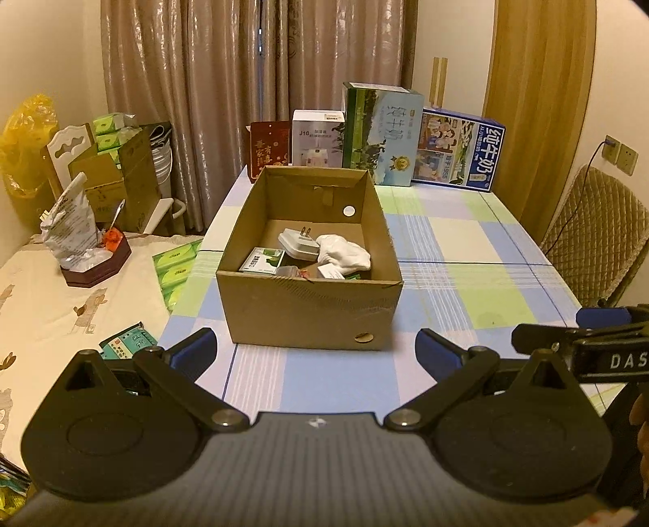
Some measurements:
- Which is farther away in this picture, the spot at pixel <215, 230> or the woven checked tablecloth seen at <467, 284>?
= spot at pixel <215, 230>
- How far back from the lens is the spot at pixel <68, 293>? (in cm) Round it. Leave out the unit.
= 80
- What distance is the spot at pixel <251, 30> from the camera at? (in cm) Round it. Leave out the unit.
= 124
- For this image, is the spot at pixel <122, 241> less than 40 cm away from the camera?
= No.
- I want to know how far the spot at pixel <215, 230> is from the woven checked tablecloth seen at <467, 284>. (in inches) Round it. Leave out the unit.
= 21
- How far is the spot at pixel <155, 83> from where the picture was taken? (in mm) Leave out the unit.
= 1395
